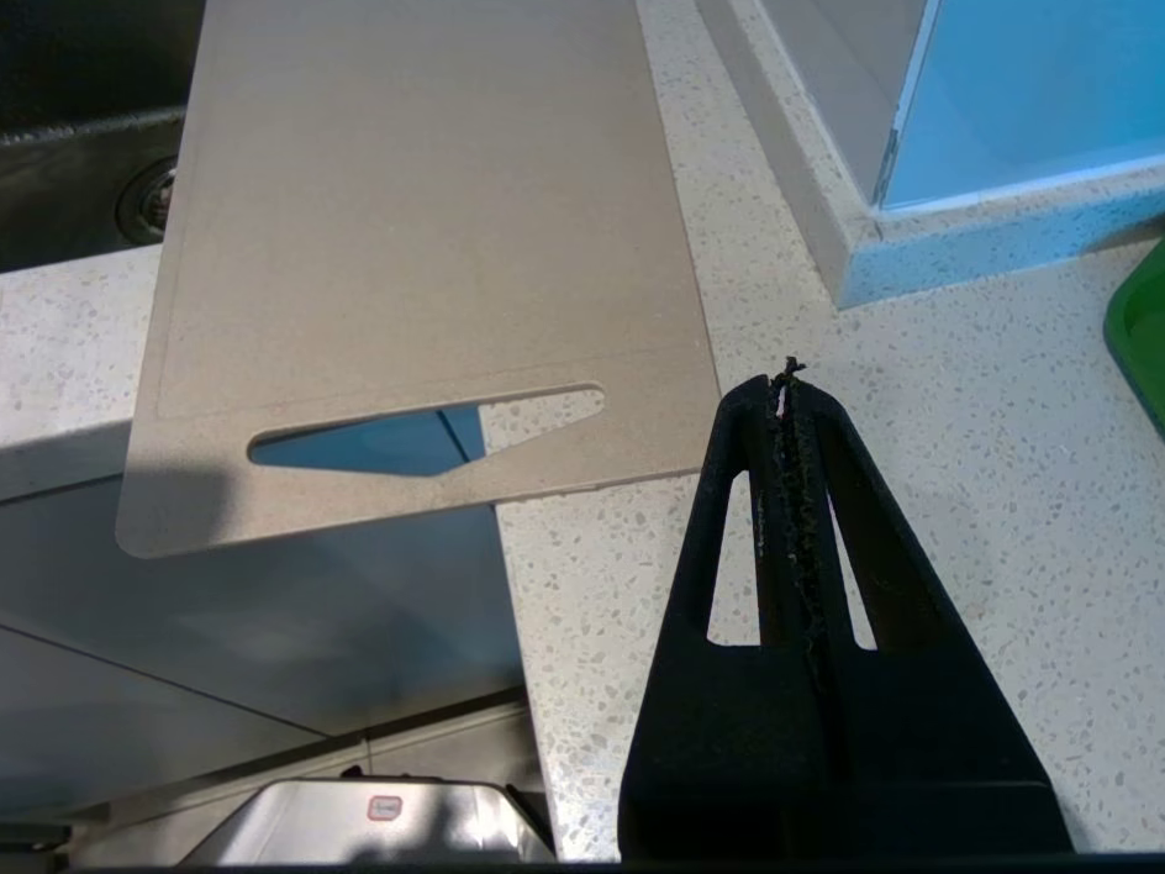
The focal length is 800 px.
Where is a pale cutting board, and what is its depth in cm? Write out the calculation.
Location: (430, 254)
Edge pixels: (159, 275), (675, 195)
Size in pixels = √((675 - 159)² + (275 - 195)²) = 522 px
Actual size ≈ 25.0 cm
Distance = focal length · actual size / size in pixels = 800 · 25.0 / 522 = 38.3 cm
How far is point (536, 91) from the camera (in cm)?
44.1
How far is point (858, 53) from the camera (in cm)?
31.9
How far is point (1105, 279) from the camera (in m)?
0.39
